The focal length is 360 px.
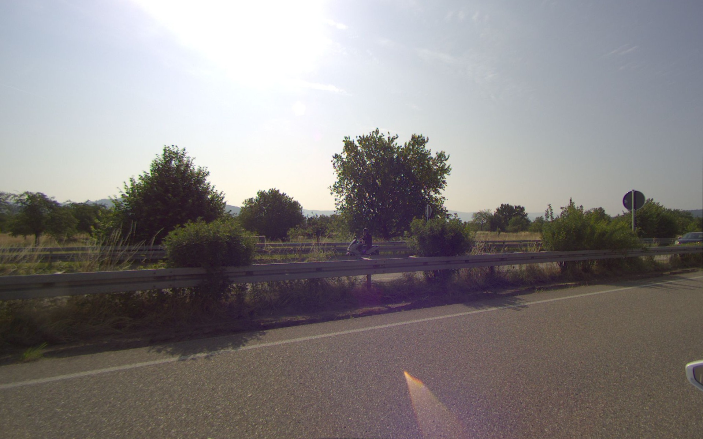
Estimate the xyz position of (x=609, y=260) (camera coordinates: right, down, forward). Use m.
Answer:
(8.93, 1.29, 12.58)

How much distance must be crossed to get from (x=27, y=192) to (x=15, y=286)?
60854 mm

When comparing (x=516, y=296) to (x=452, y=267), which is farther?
(x=452, y=267)

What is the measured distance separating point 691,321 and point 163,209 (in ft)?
59.0

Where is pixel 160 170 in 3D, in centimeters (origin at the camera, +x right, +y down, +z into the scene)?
(-935, -241, 1744)

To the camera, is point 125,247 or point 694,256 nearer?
point 125,247

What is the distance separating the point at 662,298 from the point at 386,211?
2411 centimetres

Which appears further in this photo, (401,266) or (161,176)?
(161,176)

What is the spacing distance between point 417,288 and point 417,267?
0.46m

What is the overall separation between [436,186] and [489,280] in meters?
25.3

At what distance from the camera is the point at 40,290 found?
476 cm

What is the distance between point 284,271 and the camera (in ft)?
21.3

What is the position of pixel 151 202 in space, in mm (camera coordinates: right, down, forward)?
(-9086, -840, 16109)

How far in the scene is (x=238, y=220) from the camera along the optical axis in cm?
618

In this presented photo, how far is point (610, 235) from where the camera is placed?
472 inches

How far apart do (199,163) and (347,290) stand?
1425 centimetres

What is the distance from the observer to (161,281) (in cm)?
546

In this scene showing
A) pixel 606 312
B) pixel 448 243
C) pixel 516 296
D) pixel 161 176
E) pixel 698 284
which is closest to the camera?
pixel 606 312

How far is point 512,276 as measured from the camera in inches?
393

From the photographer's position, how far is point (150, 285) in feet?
17.6

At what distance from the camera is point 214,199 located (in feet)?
61.1

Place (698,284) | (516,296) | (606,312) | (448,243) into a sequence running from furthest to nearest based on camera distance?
(698,284)
(448,243)
(516,296)
(606,312)

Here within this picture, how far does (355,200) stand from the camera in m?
33.3
